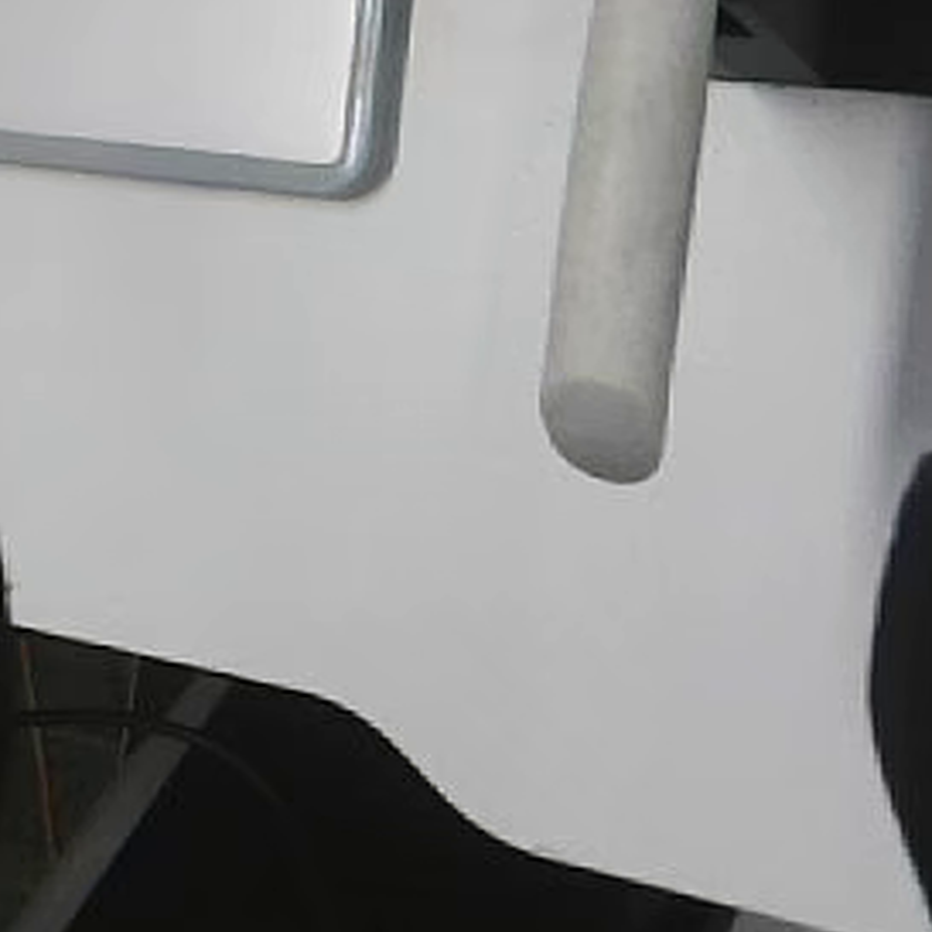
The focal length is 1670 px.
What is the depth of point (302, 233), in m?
0.416
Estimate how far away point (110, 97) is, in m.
0.427
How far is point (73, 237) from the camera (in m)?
0.437
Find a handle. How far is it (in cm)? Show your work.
Pixel: (643, 93)
Opposite edges: (591, 32), (710, 47)
Apparent size = √((710 − 591)² + (47 − 32)²) = 120 px
True size ≈ 1.8 cm
Depth = focal length × true size ÷ apparent size = 1670 × 1.8 ÷ 120 = 25.1 cm
